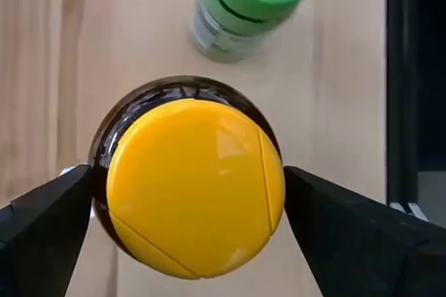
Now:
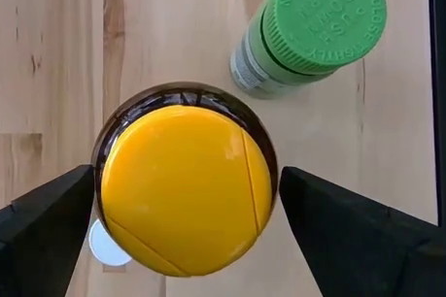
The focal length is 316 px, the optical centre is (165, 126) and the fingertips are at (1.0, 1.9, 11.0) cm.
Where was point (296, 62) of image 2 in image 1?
[249, 7]
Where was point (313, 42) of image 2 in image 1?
out of view
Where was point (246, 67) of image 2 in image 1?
[202, 24]
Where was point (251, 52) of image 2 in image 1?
[205, 9]
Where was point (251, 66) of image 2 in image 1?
[207, 22]
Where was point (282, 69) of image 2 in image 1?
[237, 18]
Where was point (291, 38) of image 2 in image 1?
out of view
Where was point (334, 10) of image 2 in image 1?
out of view
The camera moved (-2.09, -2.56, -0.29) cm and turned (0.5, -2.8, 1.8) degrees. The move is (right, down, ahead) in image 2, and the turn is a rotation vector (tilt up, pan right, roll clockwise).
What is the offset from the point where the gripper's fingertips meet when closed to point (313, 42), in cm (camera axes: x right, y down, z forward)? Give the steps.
In image 1: out of view, so can't triangulate
Depth by eye: about 12.6 cm
Right of the camera = (x - centre x) * depth / focal length = (313 - 165) * 12.6 / 316 = 5.9 cm
Down from the camera = (y - centre y) * depth / focal length = (42 - 126) * 12.6 / 316 = -3.3 cm
Offset = (right, down, depth) - fingertips = (5.9, -3.3, 12.6) - (1.0, 1.9, 11.0) = (4.9, -5.2, 1.6) cm
Between the fingers? no
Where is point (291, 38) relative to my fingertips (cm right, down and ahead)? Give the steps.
In image 1: out of view, so can't triangulate
Depth by eye: about 12.7 cm
Right of the camera = (x - centre x) * depth / focal length = (291 - 165) * 12.7 / 316 = 5.1 cm
Down from the camera = (y - centre y) * depth / focal length = (38 - 126) * 12.7 / 316 = -3.5 cm
Offset = (right, down, depth) - fingertips = (5.1, -3.5, 12.7) - (1.0, 1.9, 11.0) = (4.1, -5.4, 1.7) cm
Between the fingers? no
